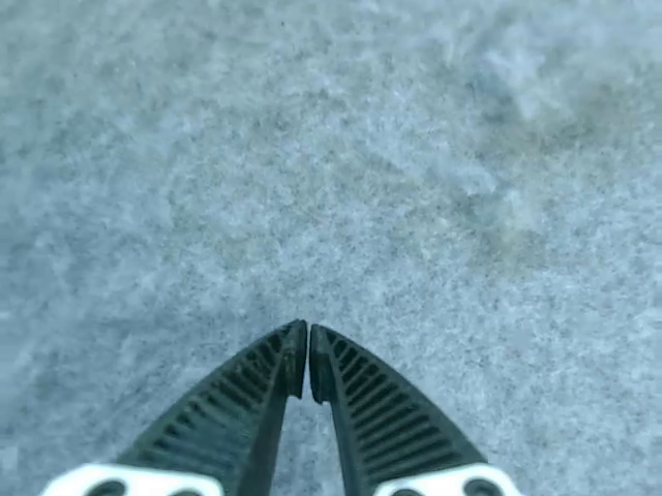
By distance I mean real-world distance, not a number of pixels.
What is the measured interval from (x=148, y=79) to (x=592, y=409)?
178 millimetres

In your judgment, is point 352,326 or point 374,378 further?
point 352,326

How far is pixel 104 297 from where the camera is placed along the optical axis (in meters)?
0.15

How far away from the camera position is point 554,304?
0.14 m

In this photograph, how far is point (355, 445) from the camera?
8.7cm

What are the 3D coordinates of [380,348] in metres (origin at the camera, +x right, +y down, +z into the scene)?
(0.011, 0.031, 0.143)

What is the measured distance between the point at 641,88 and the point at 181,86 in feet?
0.51

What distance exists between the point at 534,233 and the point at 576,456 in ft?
0.22

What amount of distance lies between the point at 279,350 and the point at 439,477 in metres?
0.05

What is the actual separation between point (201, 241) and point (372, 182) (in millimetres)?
59

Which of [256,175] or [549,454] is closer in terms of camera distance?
[549,454]

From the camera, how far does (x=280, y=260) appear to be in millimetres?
149

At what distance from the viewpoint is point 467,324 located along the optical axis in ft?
0.47

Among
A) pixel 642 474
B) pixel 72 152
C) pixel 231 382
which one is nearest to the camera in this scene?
pixel 231 382

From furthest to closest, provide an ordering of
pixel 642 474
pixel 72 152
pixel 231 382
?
pixel 72 152, pixel 642 474, pixel 231 382

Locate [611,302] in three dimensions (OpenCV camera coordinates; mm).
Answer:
(81, 16, 142)

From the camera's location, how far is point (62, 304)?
14.9cm

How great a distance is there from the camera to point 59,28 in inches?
6.59

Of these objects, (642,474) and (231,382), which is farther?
(642,474)

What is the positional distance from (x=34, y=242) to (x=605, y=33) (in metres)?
0.20

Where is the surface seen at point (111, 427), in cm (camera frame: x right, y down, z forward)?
(-7.0, 5.4, 14.1)

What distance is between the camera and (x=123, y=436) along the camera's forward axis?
0.14 meters

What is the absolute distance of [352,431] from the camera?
9.0 centimetres
